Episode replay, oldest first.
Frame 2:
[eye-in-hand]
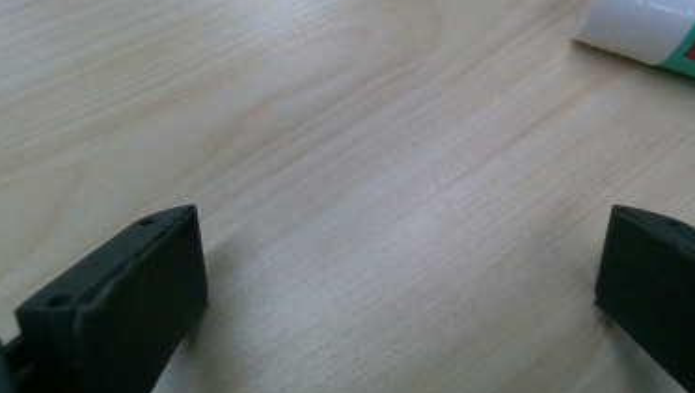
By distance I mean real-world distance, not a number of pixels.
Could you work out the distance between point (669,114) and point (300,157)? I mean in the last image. 4.5 inches.
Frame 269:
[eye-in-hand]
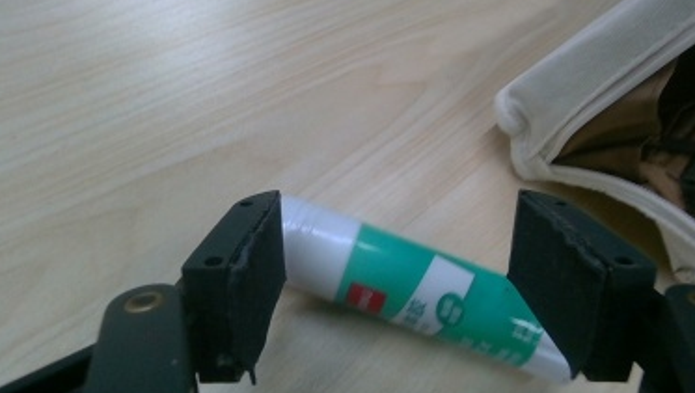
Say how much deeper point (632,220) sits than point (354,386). 1.7 inches.
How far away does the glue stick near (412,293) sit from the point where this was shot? 4.5 inches.
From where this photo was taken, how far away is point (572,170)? 5.4 inches.
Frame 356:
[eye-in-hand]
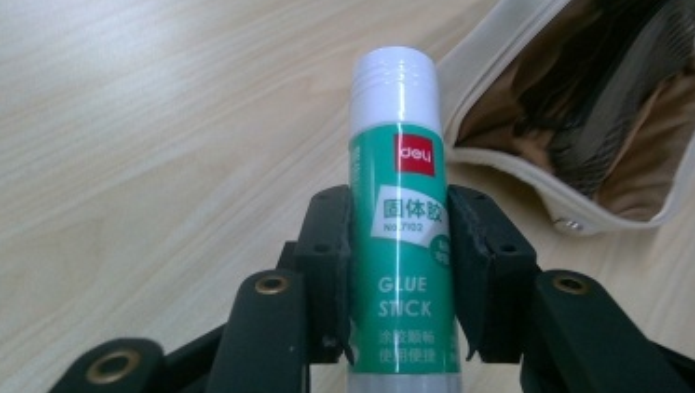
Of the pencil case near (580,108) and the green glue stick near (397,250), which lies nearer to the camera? The green glue stick.
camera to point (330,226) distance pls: 3.4 inches.
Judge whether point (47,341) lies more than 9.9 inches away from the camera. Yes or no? No.
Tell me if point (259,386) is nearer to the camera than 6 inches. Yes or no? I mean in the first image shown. Yes.
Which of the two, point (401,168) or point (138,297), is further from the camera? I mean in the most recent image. Point (138,297).
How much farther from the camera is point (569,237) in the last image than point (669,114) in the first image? 2.6 inches.
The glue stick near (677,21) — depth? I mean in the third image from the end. 4.3 inches.
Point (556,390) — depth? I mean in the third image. 2.6 inches.
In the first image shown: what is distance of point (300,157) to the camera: 4.7 inches.
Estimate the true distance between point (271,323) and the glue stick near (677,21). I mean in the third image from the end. 5.4 inches.
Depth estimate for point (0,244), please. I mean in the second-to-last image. 5.2 inches.
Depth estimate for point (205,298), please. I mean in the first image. 3.9 inches.
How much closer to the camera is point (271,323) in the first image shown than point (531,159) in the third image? 2.2 inches.
